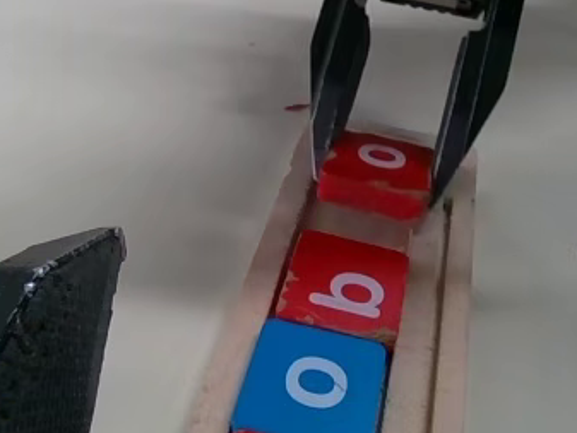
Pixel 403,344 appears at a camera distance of 172 millimeters.
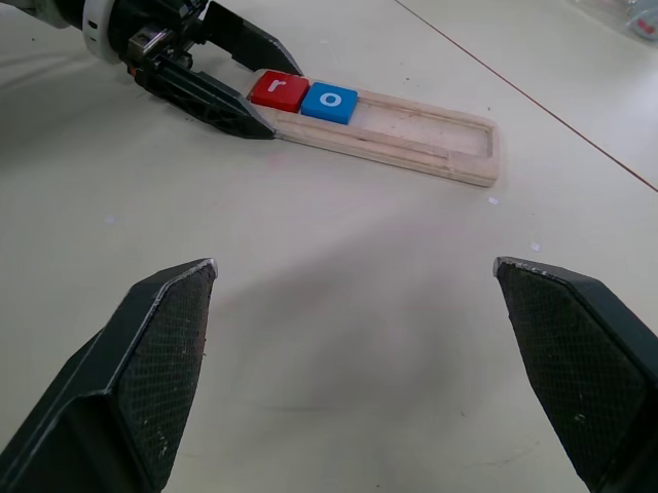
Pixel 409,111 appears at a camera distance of 271 millimeters.
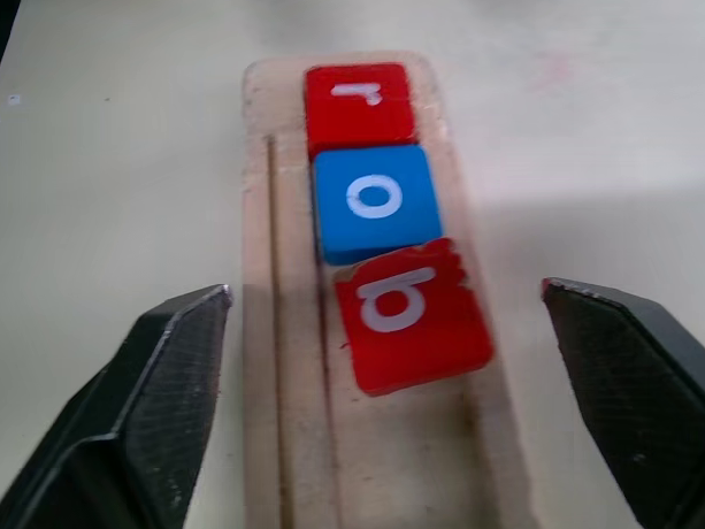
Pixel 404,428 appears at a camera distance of 103 millimeters.
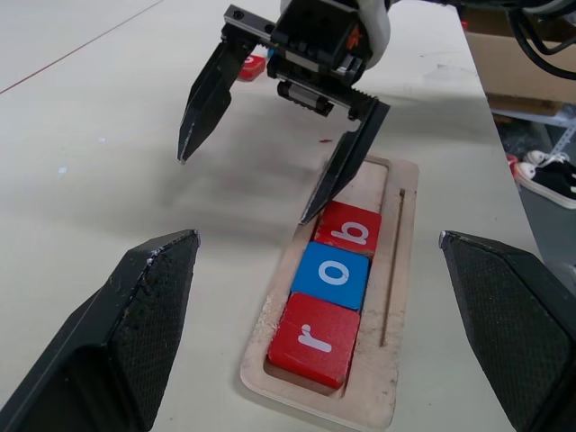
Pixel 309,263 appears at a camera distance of 169 millimeters.
